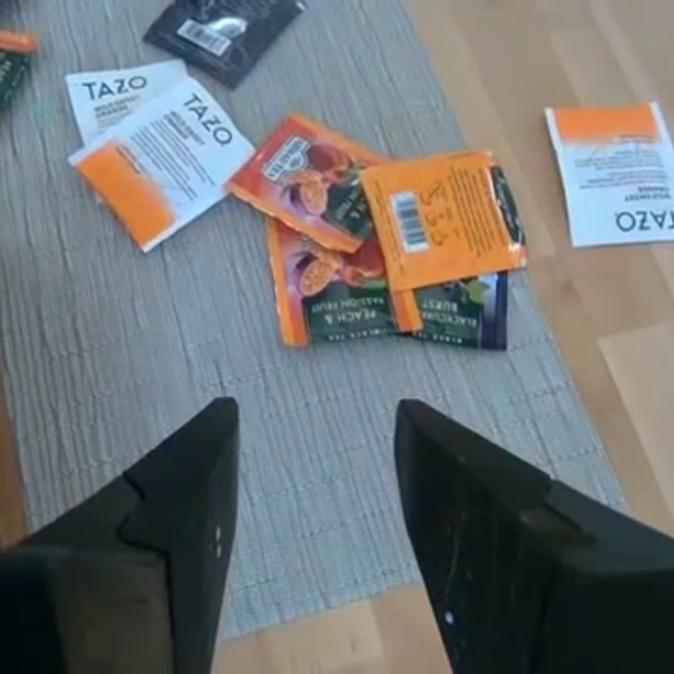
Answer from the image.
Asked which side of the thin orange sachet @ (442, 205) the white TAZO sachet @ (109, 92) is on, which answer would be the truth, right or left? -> left
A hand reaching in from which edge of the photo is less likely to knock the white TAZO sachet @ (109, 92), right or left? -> right
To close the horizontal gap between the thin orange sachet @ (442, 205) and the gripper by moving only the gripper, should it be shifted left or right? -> right
